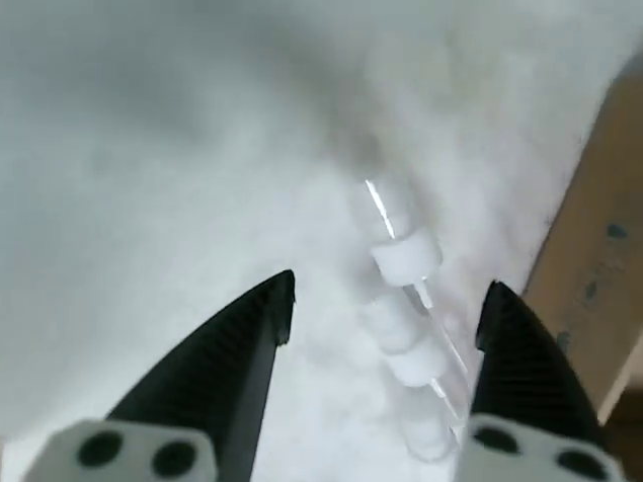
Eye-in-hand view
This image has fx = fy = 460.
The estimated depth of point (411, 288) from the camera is 18.3 cm.
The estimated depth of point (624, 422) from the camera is 22.7 cm.
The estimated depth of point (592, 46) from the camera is 16.3 cm.
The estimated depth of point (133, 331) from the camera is 16.9 cm.
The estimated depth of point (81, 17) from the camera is 13.3 cm.
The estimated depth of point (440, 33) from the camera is 15.3 cm.
